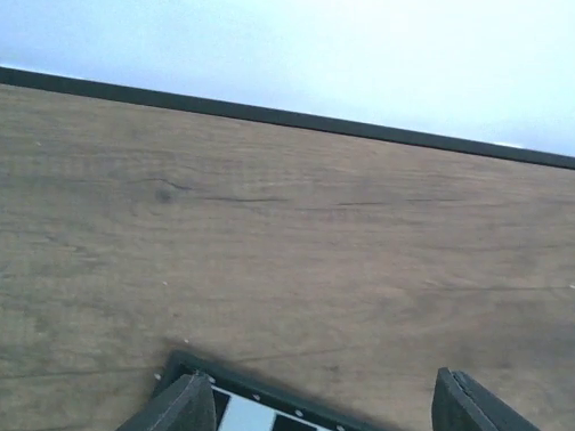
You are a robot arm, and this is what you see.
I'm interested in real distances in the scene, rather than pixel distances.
the spot at pixel (501, 10) to the spot at pixel (335, 90) dist = 17 cm
the spot at pixel (357, 224) range from camera = 42 cm
farther item, the spot at pixel (300, 97) vs the spot at pixel (203, 281) = The spot at pixel (300, 97)
